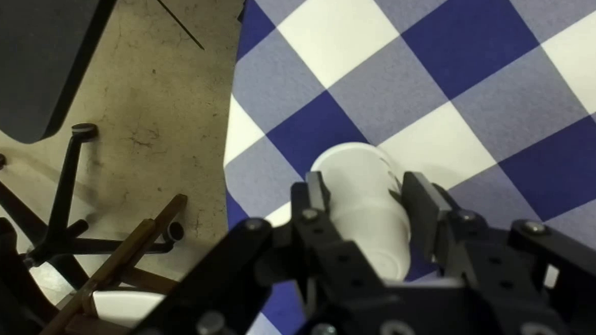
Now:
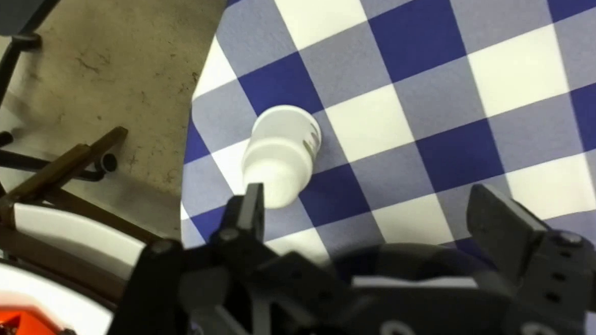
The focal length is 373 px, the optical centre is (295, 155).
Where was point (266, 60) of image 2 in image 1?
[293, 108]
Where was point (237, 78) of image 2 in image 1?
[265, 134]
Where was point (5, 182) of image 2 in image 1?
[88, 269]
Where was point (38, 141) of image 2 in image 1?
[110, 223]
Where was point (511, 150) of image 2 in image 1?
out of view
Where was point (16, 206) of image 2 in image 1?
[95, 294]
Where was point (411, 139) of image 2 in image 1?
[492, 161]
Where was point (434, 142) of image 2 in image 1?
[524, 159]
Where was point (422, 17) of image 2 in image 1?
[470, 13]
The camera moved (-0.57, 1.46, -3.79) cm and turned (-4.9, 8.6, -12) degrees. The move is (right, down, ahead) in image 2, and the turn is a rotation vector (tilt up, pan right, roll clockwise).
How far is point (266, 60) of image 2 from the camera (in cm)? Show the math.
Same point in image 1: (293, 108)
Lens distortion: small
Corrected for the turn = (293, 108) rotated by (4.9, -8.6, 12) degrees = (250, 69)
Shift in x = 250 - 266 = -16 px
Pixels from centre = 250 - 295 = -45 px
Depth = (focal length · move right - pixels from centre · move ahead) / shift = (373 · (-0.57) - (-45) · (-3.79)) / (-16) = (-212.61 - 170.55) / (-16) = -383.16 / (-16) = 23.9 cm
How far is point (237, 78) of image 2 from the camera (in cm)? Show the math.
Same point in image 1: (265, 134)
Lens distortion: small
Corrected for the turn = (265, 134) rotated by (4.9, -8.6, 12) degrees = (216, 89)
Shift in x = 216 - 237 = -21 px
Pixels from centre = 216 - 295 = -79 px
Depth = (focal length · move right - pixels from centre · move ahead) / shift = (373 · (-0.57) - (-79) · (-3.79)) / (-21) = (-212.61 - 299.41) / (-21) = -512.02 / (-21) = 24.4 cm
